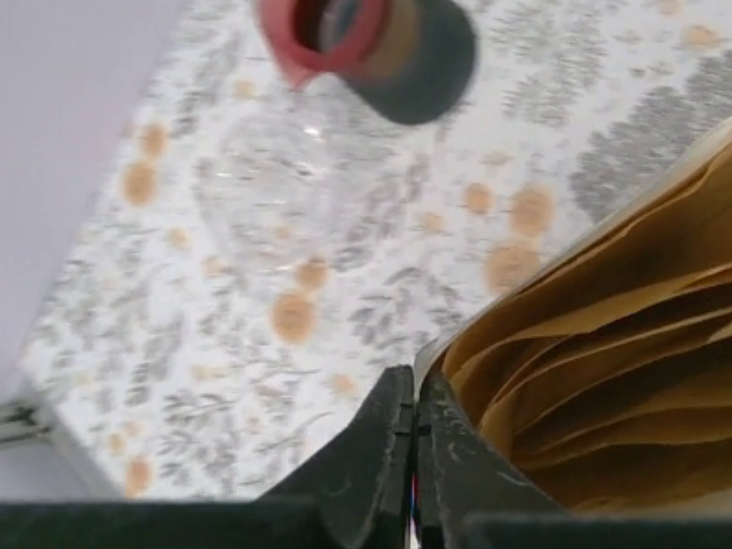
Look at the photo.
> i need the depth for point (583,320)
Point (583,320) is at a depth of 5.5 inches.
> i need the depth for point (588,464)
Point (588,464) is at a depth of 6.1 inches.
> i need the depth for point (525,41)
Point (525,41) is at a depth of 18.2 inches.
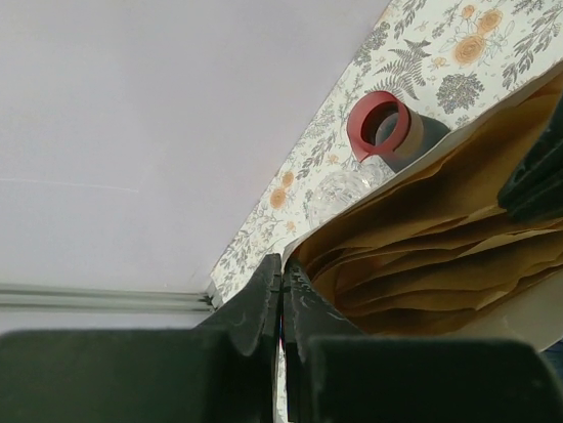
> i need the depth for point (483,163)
Point (483,163) is at a depth of 5.5 inches.
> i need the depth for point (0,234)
Point (0,234) is at a depth of 22.4 inches.
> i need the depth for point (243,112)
Point (243,112) is at a depth of 25.2 inches.
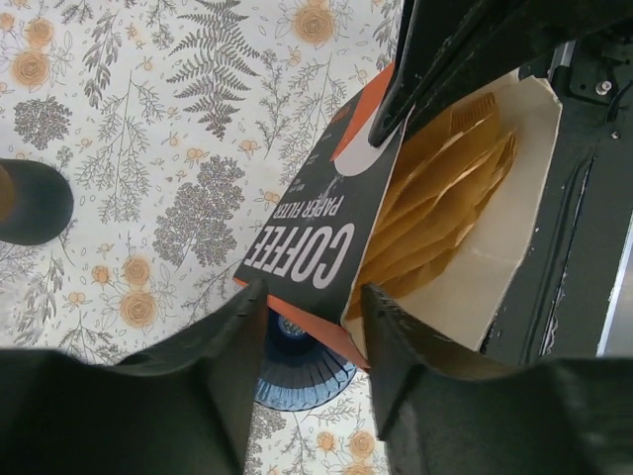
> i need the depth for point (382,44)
Point (382,44) is at a depth of 16.8 inches.
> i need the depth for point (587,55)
Point (587,55) is at a depth of 16.6 inches.
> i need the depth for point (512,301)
Point (512,301) is at a depth of 16.7 inches.
